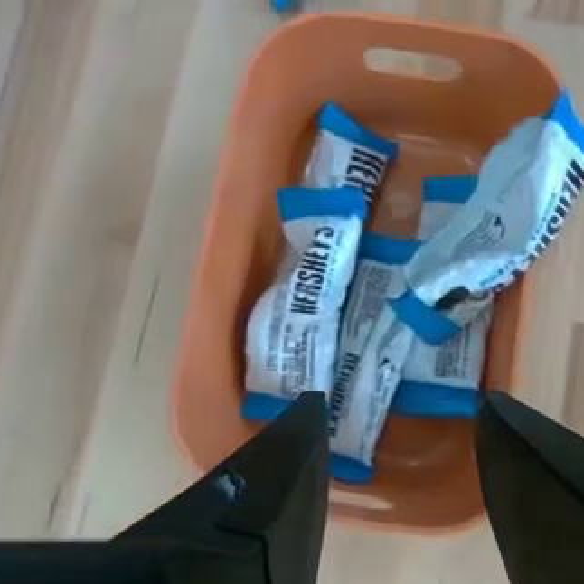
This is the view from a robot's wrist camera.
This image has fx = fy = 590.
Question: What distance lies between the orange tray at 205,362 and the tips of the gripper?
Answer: 0.094m

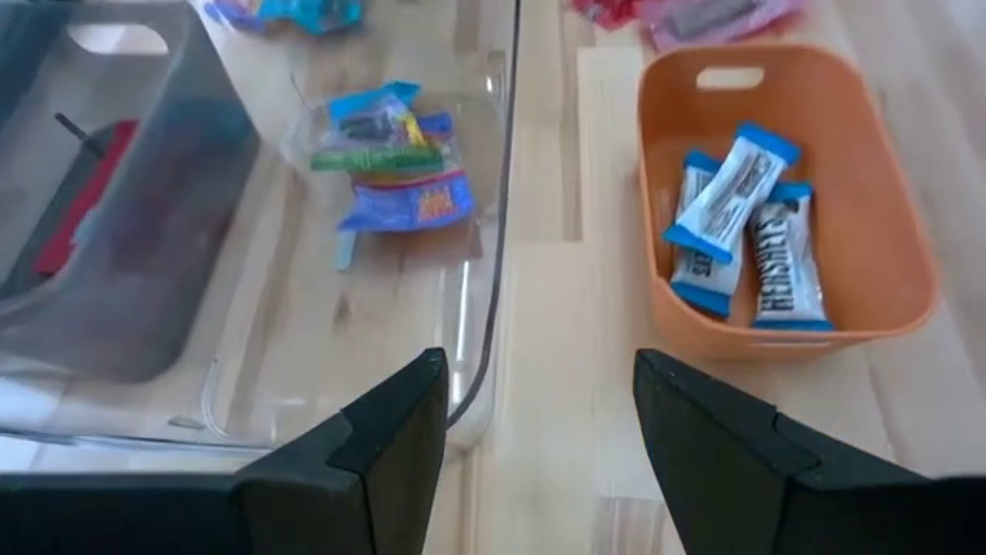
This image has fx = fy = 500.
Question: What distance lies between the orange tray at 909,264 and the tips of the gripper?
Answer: 0.181m

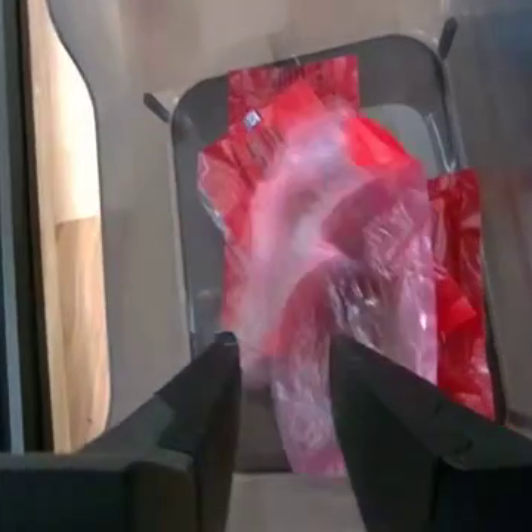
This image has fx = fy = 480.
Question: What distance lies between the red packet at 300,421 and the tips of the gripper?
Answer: 0.078m

